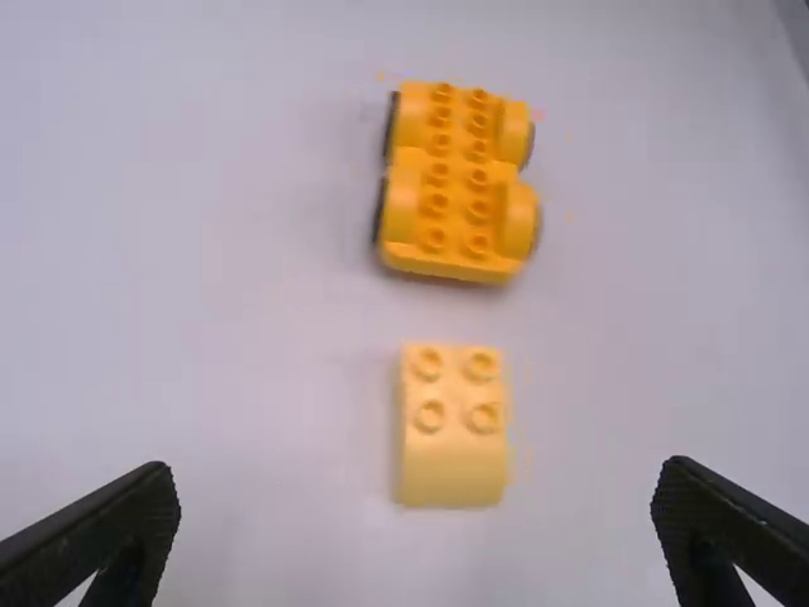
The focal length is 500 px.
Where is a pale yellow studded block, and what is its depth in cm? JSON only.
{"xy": [453, 428], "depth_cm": 14.3}
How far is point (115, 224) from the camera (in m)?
0.183
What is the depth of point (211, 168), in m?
0.202
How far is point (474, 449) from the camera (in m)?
0.142
